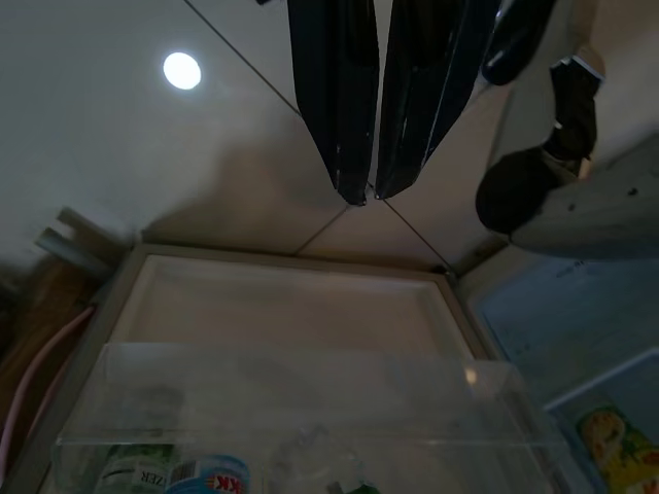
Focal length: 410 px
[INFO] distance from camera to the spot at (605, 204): 12.2 inches
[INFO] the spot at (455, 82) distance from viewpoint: 2.8 inches
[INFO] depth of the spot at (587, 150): 16.0 inches
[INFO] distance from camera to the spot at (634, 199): 11.5 inches
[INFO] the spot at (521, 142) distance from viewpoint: 15.9 inches
